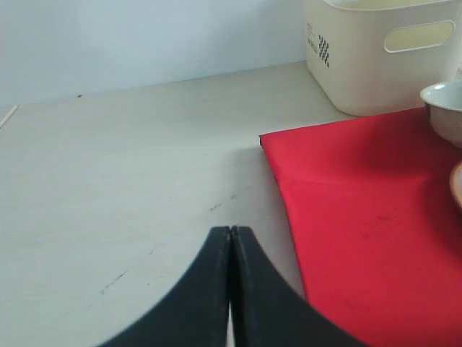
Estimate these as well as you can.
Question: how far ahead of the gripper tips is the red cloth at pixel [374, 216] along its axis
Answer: 0.184 meters

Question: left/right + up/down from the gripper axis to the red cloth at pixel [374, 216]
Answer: right by 0.129 meters, then down by 0.092 meters

